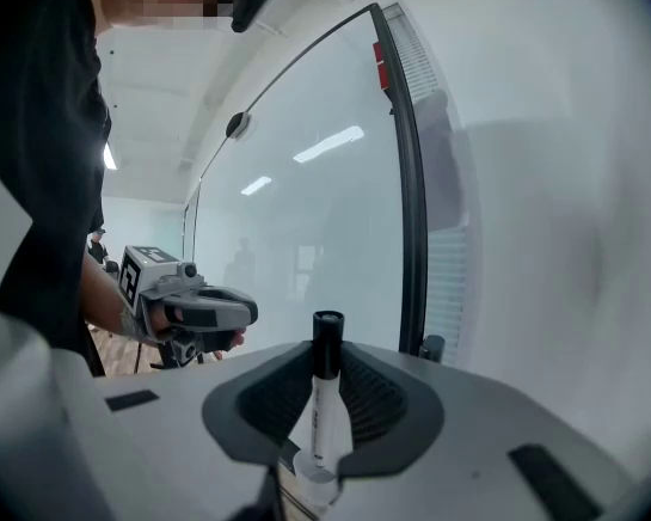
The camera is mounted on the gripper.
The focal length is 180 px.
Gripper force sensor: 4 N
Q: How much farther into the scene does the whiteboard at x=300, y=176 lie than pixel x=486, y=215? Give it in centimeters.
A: 15.4 cm.
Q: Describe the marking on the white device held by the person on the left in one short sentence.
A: It has black-and-white square patterns like fiducial markers.
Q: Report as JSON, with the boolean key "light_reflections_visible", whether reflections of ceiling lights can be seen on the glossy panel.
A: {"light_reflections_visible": true}
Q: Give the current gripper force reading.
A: 4 N
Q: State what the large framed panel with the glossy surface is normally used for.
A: Writing and drawing with markers
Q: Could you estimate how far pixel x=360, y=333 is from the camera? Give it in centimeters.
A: 19.7 cm.
